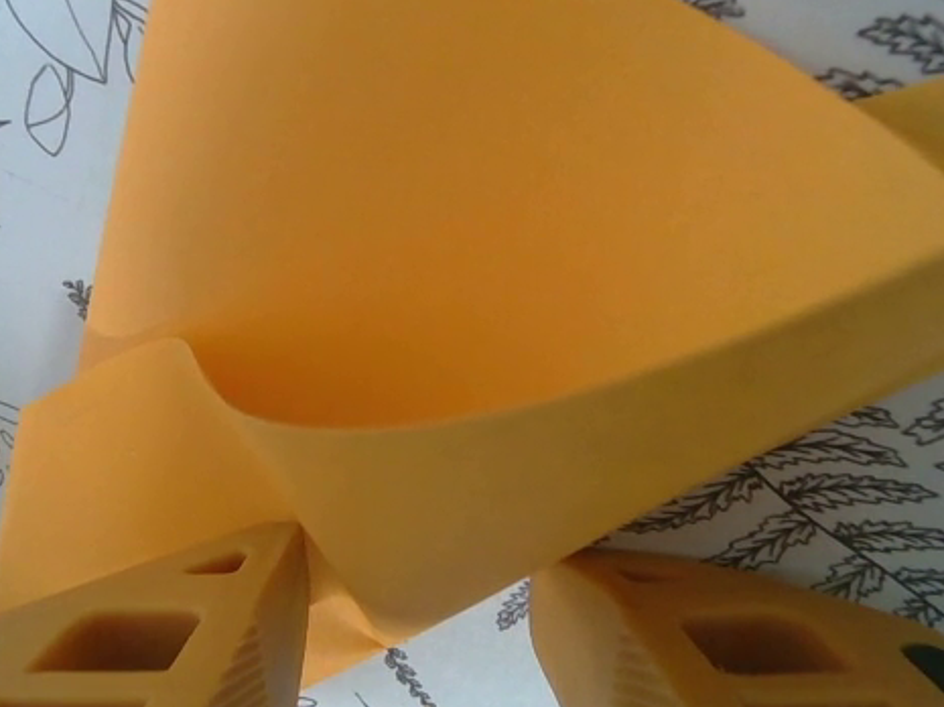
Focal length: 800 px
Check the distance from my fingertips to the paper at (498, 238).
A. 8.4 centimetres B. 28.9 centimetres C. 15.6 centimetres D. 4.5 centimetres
D. 4.5 centimetres
